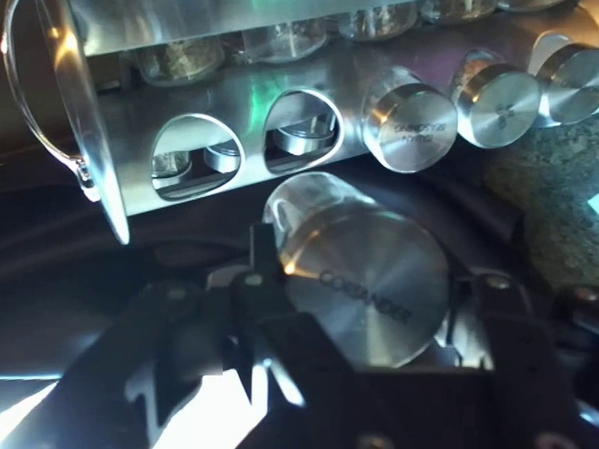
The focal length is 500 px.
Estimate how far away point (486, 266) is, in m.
0.435
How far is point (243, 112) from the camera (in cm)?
25.0
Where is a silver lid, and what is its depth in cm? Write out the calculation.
Location: (410, 128)
Edge pixels: (375, 157), (446, 98)
Size in the image = √((446 - 375)² + (157 - 98)²) = 92 px
True size ≈ 4.4 cm
Distance = focal length · true size / size in the image = 500 · 4.4 / 92 = 23.9 cm
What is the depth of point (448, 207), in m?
0.461
